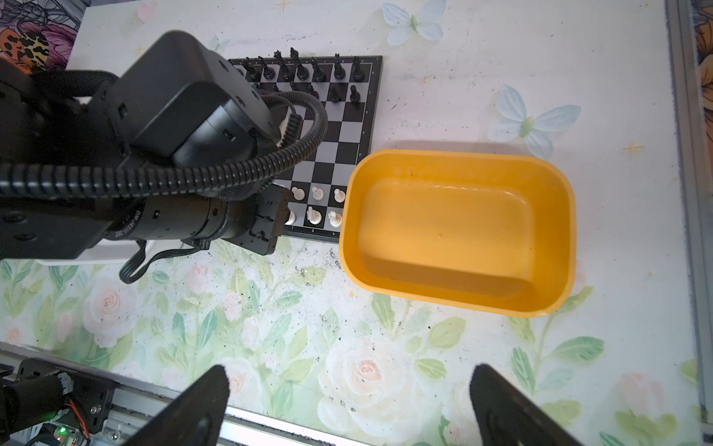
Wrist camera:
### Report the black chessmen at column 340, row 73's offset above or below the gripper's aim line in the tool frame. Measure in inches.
up by 4.9

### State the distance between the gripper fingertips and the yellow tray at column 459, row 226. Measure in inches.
11.5

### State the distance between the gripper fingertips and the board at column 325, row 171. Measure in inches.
12.5

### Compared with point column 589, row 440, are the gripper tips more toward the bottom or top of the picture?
top

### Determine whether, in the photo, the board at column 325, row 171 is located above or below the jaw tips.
above

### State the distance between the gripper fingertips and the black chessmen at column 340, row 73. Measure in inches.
16.5

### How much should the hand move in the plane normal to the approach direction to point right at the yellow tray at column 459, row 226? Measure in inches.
right by 6.0 / down by 2.2

